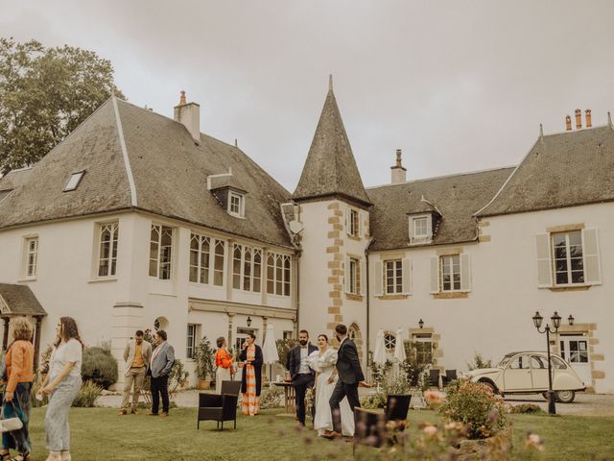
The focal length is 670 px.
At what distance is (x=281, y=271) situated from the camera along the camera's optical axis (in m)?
26.8

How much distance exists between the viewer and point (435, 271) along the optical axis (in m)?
26.5

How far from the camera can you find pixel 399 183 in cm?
3103

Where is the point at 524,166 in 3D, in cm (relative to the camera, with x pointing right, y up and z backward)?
(845, 248, -2614)

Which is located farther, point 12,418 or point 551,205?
point 551,205

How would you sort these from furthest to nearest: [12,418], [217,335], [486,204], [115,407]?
[486,204]
[217,335]
[115,407]
[12,418]

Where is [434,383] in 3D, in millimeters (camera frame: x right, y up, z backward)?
(4579, -5512, -24219)

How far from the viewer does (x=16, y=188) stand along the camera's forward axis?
80.0ft

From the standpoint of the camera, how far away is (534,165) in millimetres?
25797

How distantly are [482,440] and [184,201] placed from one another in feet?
49.6

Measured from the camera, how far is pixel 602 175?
2372 cm

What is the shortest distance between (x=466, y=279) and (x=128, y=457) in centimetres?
1892

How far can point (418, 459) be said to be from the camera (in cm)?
427

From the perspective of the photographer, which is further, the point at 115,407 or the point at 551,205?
the point at 551,205

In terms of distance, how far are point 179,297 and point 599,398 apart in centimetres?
1334

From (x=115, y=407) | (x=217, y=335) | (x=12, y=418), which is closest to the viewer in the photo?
(x=12, y=418)

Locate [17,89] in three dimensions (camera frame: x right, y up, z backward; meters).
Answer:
(-12.62, 6.13, -29.33)

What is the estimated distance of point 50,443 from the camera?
7.52 metres

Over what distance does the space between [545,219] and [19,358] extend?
795 inches

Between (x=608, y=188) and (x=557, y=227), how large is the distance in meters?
2.10

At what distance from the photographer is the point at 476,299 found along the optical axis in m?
25.3

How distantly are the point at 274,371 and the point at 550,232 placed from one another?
11051mm

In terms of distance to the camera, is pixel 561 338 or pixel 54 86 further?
pixel 54 86
